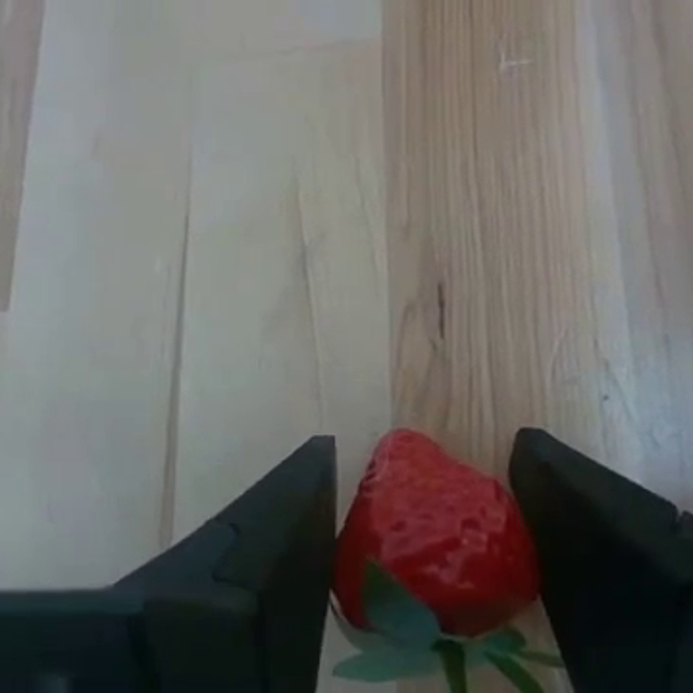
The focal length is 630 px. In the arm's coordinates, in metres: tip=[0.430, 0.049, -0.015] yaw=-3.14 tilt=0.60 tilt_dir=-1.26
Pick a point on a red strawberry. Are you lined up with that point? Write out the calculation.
Red strawberry: pixel (434, 530)
Spot straight below the gripper: (429, 455)
Gap right in the image ~ 0.003 m
Gap up in the image ~ -0.011 m
Image right, in the arm's axes = (cos(yaw), sin(yaw)) = (cos(-3.14), sin(-3.14)) = (-1.000, -0.002)
Image up, in the arm's axes = (-sin(yaw), cos(yaw)) = (0.002, -1.000)
Move = gap right * image right + gap up * image up = 0.003 * (-1.000, -0.002) + (-0.011) * (0.002, -1.000) = (-0.003, 0.011) m
New position = tip + move = (0.430, 0.049) + (-0.003, 0.011) = (0.427, 0.060) m
Distance to move = sqrt((-0.003)**2 + 0.011**2) = 0.011 m
Lined up (within 0.02 m)? 0.011 < 0.02, so yes
